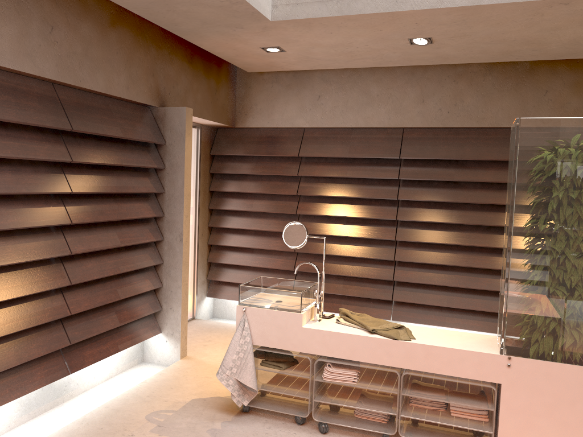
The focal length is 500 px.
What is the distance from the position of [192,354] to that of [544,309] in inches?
108

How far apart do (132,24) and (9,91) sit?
1.21m

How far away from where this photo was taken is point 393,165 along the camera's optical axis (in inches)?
186

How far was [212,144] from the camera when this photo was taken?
17.5 ft

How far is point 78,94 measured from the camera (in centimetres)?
327

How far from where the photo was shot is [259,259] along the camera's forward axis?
17.0 feet

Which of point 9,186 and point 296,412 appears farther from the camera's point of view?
point 296,412

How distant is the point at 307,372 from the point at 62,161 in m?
1.93

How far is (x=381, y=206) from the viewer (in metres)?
4.76

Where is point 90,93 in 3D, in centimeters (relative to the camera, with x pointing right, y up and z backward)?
(-135, 84, -339)

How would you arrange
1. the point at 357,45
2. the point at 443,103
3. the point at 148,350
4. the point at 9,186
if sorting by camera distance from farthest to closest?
the point at 443,103 → the point at 148,350 → the point at 357,45 → the point at 9,186

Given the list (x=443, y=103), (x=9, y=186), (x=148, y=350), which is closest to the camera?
(x=9, y=186)

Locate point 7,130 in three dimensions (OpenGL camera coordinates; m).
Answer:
(-1.53, 0.48, -2.72)

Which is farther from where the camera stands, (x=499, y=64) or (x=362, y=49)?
(x=499, y=64)

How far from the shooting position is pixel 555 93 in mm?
4237

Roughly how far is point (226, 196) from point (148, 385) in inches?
90.8

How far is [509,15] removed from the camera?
3030 millimetres

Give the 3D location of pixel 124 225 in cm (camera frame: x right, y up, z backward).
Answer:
(-121, -5, -368)

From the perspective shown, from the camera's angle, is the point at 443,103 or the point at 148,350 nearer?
the point at 148,350

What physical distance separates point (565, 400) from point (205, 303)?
369 centimetres

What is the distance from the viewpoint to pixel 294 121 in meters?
5.03

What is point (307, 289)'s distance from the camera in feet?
9.97

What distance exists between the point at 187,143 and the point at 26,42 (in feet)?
4.50
